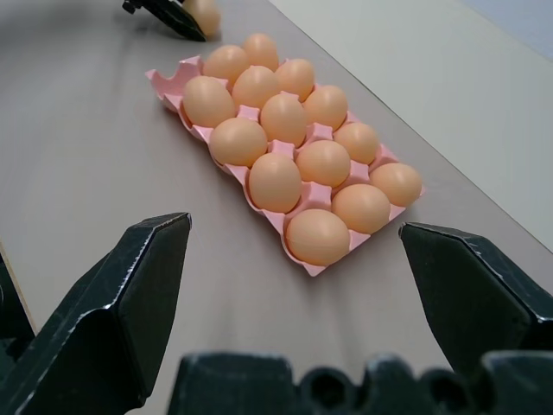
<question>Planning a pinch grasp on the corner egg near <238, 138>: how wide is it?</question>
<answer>0.043 m</answer>
